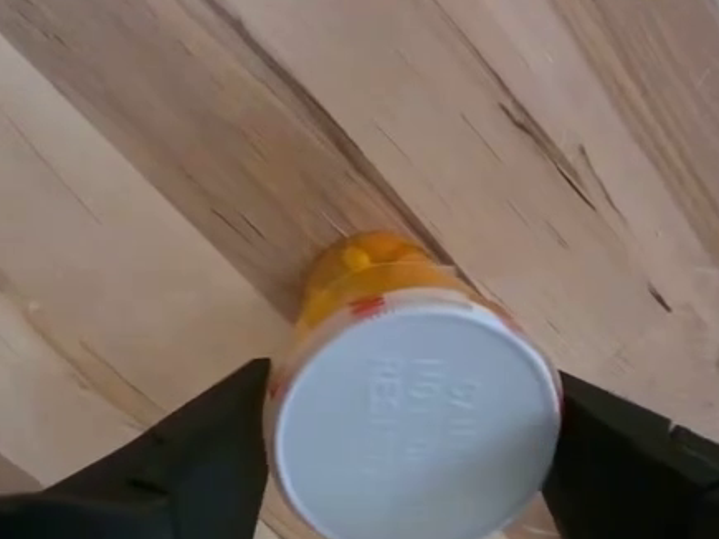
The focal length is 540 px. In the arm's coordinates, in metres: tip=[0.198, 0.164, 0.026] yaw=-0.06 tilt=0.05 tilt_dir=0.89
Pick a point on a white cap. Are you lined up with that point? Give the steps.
White cap: pixel (415, 429)
Where the gripper would land: (405, 378)
Offset right in the image ≈ -0.002 m
Offset up in the image ≈ 0.005 m (measured in the arm's xy plane; from this camera angle, the point appears below the landing spot)
Image right, in the arm's axes = (cos(yaw), sin(yaw)) = (cos(-0.06), sin(-0.06)) = (0.998, -0.060)
Image up, in the arm's axes = (-sin(yaw), cos(yaw)) = (0.060, 0.998)
Move = offset right * image right + offset up * image up = -0.002 * (0.998, -0.060) + 0.005 * (0.060, 0.998) = (-0.002, 0.005) m
Goal = tip + move = (0.198, 0.164) + (-0.002, 0.005) = (0.196, 0.169) m
Length of the move = sqrt((-0.002)^2 + 0.005^2) = 0.005 m
Lined up (within 0.02 m)? 0.005 < 0.02, so yes
